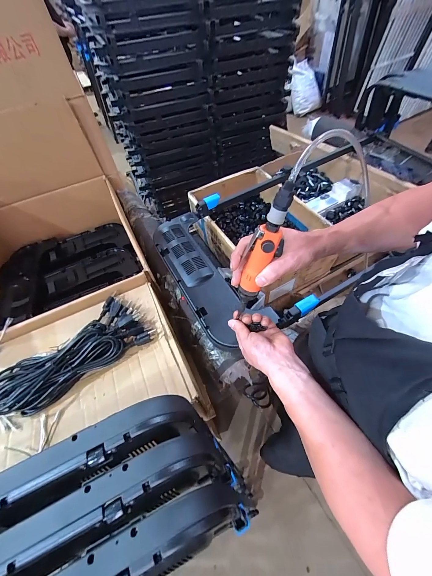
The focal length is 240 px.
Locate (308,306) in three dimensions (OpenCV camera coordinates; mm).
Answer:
(221, 44, 581)

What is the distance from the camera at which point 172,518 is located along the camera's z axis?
0.284 m

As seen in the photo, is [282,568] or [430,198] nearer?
[430,198]

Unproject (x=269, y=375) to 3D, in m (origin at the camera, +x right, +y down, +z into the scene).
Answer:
(0.094, 0.153, 0.421)

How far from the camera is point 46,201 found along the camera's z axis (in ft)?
3.105

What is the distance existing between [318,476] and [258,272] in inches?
11.54

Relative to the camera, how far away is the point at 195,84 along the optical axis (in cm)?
131.0

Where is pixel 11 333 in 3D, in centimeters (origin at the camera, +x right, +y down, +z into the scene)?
(-49.5, 11.0, 58.5)

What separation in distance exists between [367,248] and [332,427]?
0.994ft

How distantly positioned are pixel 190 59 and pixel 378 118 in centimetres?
96.5

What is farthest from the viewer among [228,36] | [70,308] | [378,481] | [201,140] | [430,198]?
[201,140]

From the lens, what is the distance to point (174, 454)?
1.077 ft

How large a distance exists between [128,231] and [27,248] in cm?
51.4

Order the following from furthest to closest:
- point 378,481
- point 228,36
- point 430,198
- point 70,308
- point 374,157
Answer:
point 228,36, point 374,157, point 70,308, point 430,198, point 378,481

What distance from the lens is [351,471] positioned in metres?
0.306

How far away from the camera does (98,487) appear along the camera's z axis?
1.017 ft

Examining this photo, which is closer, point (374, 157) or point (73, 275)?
point (73, 275)

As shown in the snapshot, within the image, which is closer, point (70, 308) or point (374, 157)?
point (70, 308)

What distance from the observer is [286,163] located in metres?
1.143

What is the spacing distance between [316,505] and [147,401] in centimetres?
119.7

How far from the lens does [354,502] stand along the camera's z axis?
288 millimetres

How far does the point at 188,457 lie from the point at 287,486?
1.122 metres

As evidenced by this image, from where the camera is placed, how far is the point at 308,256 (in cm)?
39.3
